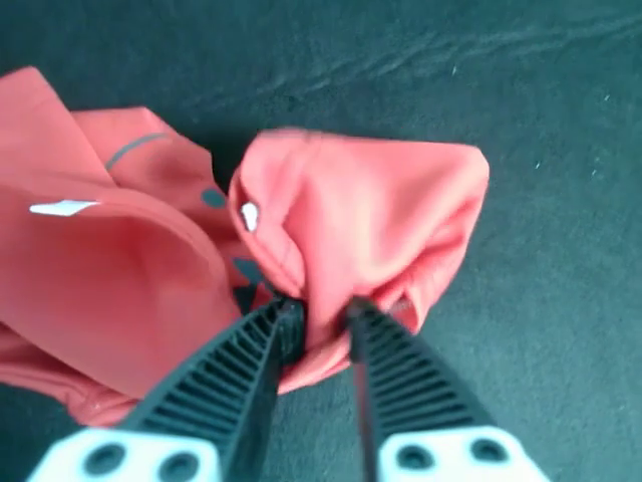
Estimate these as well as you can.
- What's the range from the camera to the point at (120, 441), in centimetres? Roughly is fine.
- 8 cm
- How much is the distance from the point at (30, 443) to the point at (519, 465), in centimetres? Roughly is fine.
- 22 cm
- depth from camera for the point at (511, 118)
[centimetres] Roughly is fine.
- 24 cm
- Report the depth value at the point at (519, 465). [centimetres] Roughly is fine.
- 7 cm
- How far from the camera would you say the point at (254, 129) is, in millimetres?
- 227 mm
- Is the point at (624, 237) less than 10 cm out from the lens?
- Nope
